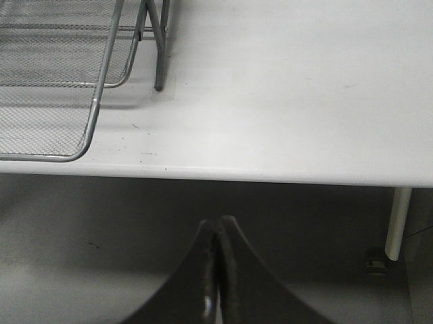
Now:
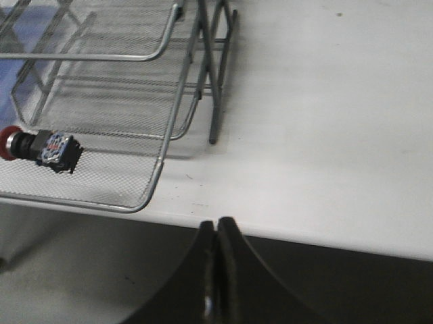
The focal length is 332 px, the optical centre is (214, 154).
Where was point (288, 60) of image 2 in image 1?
out of view
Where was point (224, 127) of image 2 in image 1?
[171, 73]
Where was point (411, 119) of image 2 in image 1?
[355, 55]
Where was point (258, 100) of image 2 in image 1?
[205, 43]
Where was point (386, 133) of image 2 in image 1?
[332, 71]
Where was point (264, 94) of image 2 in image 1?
[211, 36]
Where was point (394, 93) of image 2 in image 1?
[340, 30]
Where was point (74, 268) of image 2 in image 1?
[35, 238]
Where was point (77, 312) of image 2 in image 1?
[43, 280]
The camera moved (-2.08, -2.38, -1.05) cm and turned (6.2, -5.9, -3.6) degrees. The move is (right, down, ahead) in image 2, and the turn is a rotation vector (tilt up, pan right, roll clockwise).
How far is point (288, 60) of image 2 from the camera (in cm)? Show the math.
In image 1: out of view, so can't triangulate
Estimated depth ≈ 52.0 cm
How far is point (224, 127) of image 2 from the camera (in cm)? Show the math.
In image 1: (171, 73)
Lens distortion: small
With the camera's turn undone = (171, 73) rotated by (-6.2, 5.9, 3.6) degrees = (210, 109)
Shift in y = 109 - 127 = -18 px
Pixels from centre = 109 - 154 = -45 px
Depth = (focal length * move down - pixels from centre * move ahead) / shift = (332 * (-2.38) - (-45) * (-1.05)) / (-18) = (-790.16 - 47.25) / (-18) = -837.41 / (-18) = 46.5 cm
